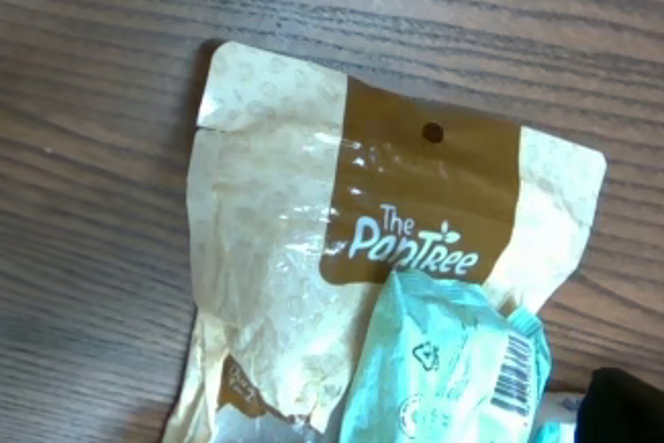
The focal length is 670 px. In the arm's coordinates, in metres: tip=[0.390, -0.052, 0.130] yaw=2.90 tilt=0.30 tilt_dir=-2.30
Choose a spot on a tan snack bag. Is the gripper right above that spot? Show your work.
Tan snack bag: pixel (358, 182)
Where the gripper would land: (198, 208)
Offset right in the image ≈ 0.048 m
Offset up in the image ≈ 0.008 m
Image right, in the arm's axes = (cos(yaw), sin(yaw)) = (cos(2.90), sin(2.90)) = (-0.971, 0.239)
Image up, in the arm's axes = (-sin(yaw), cos(yaw)) = (-0.239, -0.971)
Move = offset right × image right + offset up × image up = 0.048 × (-0.971, 0.239) + 0.008 × (-0.239, -0.971) = (-0.049, 0.004) m
Target = tip + move = (0.390, -0.052) + (-0.049, 0.004) = (0.341, -0.048) m
Length of the move = √((-0.049)² + 0.004²) = 0.049 m
Lined up (within 0.02 m)? 0.049 ≥ 0.02, so no
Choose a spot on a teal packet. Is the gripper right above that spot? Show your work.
Teal packet: pixel (452, 372)
Where the gripper would land: (198, 208)
Offset right in the image ≈ 0.076 m
Offset up in the image ≈ -0.049 m
Image right, in the arm's axes = (cos(yaw), sin(yaw)) = (cos(2.90), sin(2.90)) = (-0.971, 0.239)
Image up, in the arm's axes = (-sin(yaw), cos(yaw)) = (-0.239, -0.971)
Move = offset right × image right + offset up × image up = 0.076 × (-0.971, 0.239) + (-0.049) × (-0.239, -0.971) = (-0.062, 0.066) m
Target = tip + move = (0.390, -0.052) + (-0.062, 0.066) = (0.328, 0.014) m
Length of the move = √((-0.062)² + 0.066²) = 0.091 m
Lined up (within 0.02 m)? 0.091 ≥ 0.02, so no
